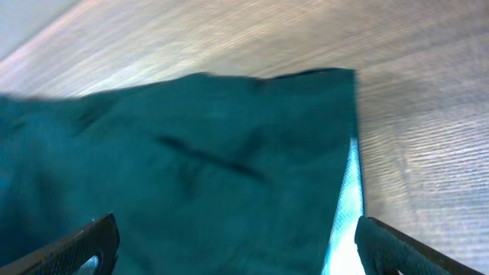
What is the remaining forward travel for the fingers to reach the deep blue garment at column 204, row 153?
12.5 centimeters.
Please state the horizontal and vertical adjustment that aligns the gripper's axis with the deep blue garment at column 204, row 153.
Left 3.5 centimeters / down 3.6 centimeters.
